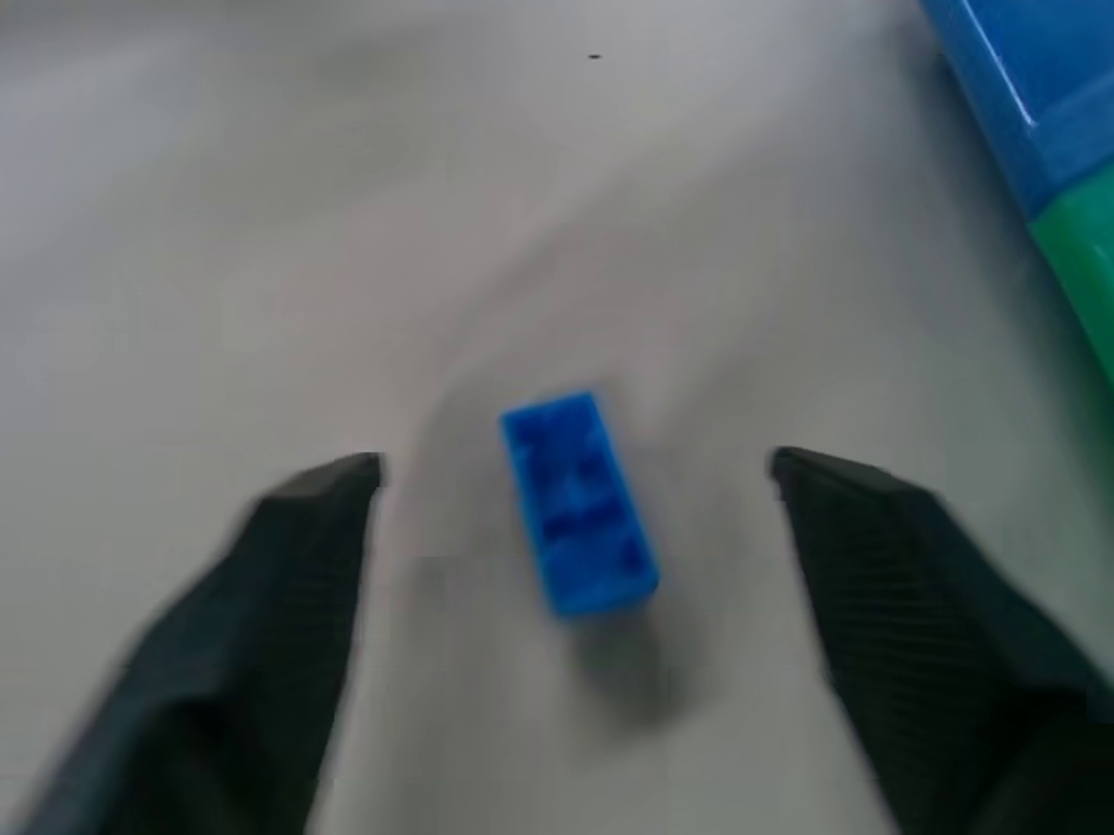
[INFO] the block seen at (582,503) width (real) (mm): 16
